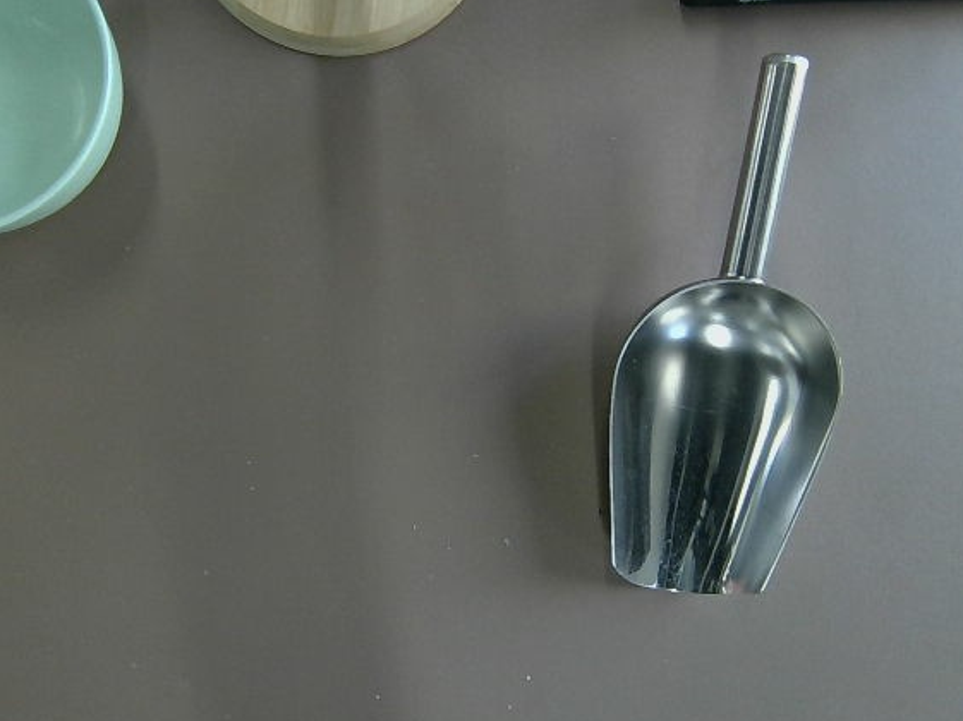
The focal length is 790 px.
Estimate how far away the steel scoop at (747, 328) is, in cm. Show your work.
Real span ≈ 7.8 cm
Edges: (655, 305), (835, 350)
Apparent span = sqrt((835 - 655)^2 + (350 - 305)^2) = 186 px
Distance from the camera = focal length * real span / apparent span = 790 * 7.8 / 186 = 33.1 cm
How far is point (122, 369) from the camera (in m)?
0.369
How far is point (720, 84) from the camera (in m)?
0.378
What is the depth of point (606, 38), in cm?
37.8
